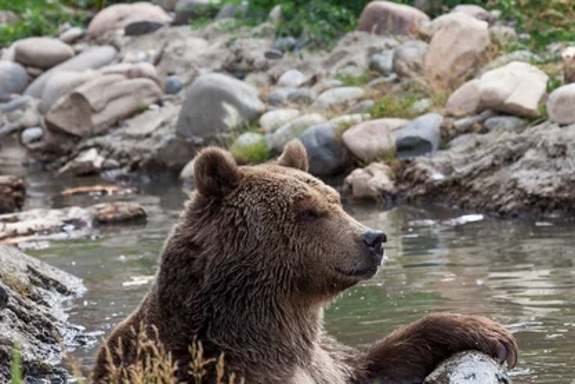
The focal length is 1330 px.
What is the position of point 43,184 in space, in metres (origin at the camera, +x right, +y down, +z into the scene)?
(-2.98, -0.09, 16.31)

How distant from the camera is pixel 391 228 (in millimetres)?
11908

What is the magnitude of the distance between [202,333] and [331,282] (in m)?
0.64

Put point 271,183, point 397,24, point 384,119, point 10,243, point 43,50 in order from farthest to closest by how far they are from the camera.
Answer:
point 43,50, point 397,24, point 384,119, point 10,243, point 271,183

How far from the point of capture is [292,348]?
6208 mm

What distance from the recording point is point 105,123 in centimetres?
1775

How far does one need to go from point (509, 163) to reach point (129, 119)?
6761 mm

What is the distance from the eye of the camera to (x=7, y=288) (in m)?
8.17

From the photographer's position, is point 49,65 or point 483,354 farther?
point 49,65

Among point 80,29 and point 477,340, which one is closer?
point 477,340

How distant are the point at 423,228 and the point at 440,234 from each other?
30 cm

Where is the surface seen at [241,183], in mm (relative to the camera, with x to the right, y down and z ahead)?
(-219, -42, 6310)

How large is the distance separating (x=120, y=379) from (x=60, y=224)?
689 cm

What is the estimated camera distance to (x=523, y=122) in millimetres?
13154

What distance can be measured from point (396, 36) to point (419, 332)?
1011 centimetres

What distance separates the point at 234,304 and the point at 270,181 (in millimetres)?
611

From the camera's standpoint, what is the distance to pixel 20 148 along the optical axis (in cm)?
1865

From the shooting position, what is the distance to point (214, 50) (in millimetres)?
18750

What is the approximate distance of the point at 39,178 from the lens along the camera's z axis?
16.8 m

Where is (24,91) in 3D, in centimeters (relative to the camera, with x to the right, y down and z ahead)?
(-399, -152, 2032)

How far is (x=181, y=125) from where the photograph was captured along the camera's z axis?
16.2 metres

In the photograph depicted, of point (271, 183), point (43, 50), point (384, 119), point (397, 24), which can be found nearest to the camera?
point (271, 183)

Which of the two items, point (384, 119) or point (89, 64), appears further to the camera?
point (89, 64)
